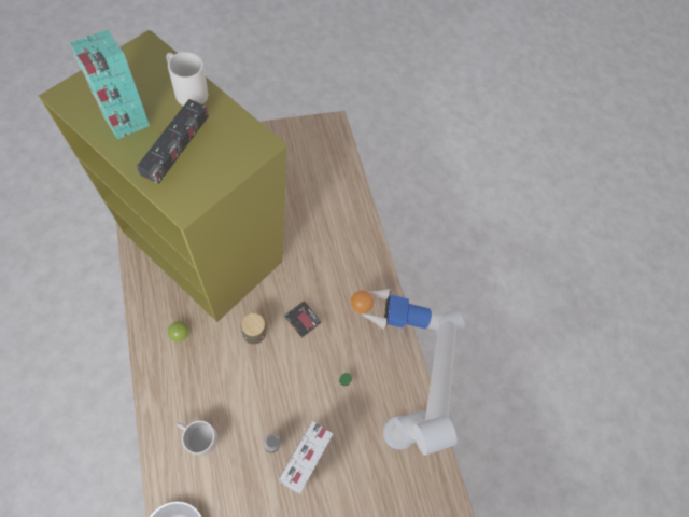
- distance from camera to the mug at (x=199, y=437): 4.8 ft.
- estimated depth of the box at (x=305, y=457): 4.2 ft.
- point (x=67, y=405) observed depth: 6.9 ft.
